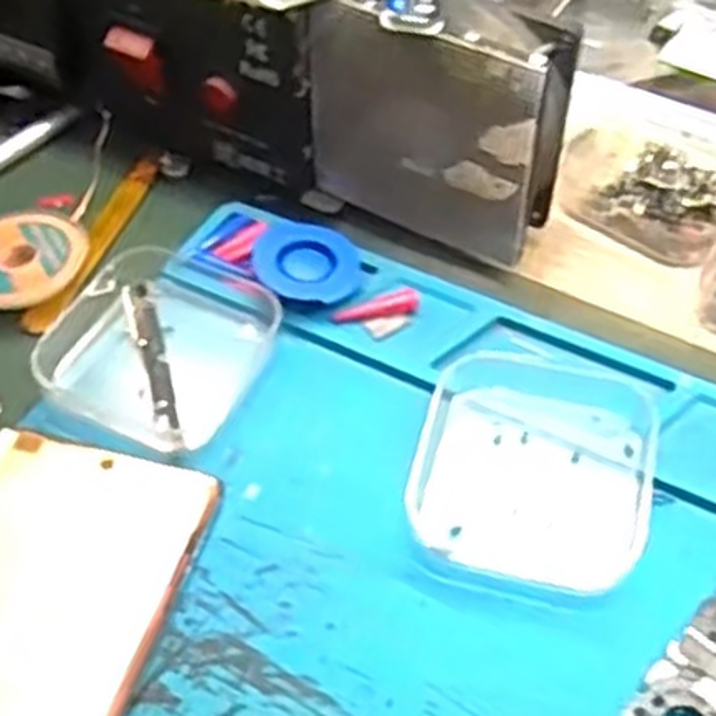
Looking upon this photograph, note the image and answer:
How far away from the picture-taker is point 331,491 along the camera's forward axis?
312mm

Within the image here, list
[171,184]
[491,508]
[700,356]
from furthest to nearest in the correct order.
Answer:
1. [171,184]
2. [700,356]
3. [491,508]

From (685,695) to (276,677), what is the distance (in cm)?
10.0

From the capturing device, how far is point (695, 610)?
0.282m

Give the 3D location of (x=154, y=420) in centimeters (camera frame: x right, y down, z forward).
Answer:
(-6.0, 1.8, 32.4)

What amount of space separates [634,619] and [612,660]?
13 millimetres

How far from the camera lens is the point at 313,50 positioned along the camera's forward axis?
0.335 m

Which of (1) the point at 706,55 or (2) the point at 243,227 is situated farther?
(1) the point at 706,55

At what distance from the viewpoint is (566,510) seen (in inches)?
11.85

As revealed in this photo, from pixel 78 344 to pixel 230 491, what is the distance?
7.3 cm

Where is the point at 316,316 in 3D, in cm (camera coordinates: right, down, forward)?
(-1.3, -1.3, 34.5)

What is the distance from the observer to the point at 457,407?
0.320 m

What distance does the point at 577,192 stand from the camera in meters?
0.392

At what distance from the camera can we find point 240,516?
0.306 meters

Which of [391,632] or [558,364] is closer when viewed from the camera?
[391,632]

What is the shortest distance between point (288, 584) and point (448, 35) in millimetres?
160

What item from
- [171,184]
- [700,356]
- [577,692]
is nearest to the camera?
[577,692]

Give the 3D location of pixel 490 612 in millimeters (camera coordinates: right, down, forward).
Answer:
(35, 66, 286)

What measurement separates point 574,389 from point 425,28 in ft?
0.379

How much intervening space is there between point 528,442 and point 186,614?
106 mm

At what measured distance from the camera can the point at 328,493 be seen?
0.312 metres

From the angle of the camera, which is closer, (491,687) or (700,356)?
(491,687)

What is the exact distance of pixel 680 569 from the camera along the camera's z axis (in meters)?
0.289
